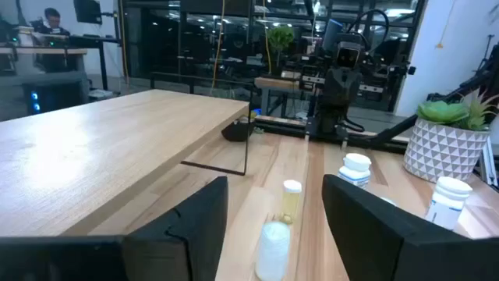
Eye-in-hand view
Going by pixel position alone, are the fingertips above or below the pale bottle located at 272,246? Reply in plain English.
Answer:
The fingertips appear above the pale bottle located at 272,246 in the image.
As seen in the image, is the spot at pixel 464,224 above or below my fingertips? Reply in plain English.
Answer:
In the image, the spot at pixel 464,224 is below the fingertips.
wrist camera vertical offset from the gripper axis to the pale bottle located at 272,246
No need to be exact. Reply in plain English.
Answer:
In tool coordinates, the vertical delta from the gripper's pointing axis to the pale bottle located at 272,246 is 13 centimeters down.
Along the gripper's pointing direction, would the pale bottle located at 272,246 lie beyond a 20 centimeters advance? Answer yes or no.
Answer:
no
